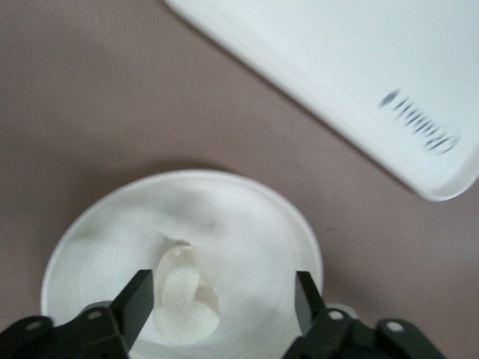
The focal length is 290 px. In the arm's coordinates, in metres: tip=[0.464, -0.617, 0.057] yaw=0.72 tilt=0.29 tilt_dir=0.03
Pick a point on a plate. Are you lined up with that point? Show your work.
Plate: at (248, 235)
Where the gripper would land: (212, 249)
Offset right in the image ~ 0.027 m
Offset up in the image ~ 0.008 m
Image right, in the arm's axes = (cos(yaw), sin(yaw)) = (cos(0.72), sin(0.72)) = (0.752, 0.659)
Image up, in the arm's axes = (-sin(yaw), cos(yaw)) = (-0.659, 0.752)
Move = offset right * image right + offset up * image up = 0.027 * (0.752, 0.659) + 0.008 * (-0.659, 0.752) = (0.015, 0.024) m
New position = tip + move = (0.464, -0.617) + (0.015, 0.024) = (0.479, -0.593) m
Length of the move = sqrt(0.015**2 + 0.024**2) = 0.028 m
Lined up (within 0.02 m)? 0.028 >= 0.02, so no
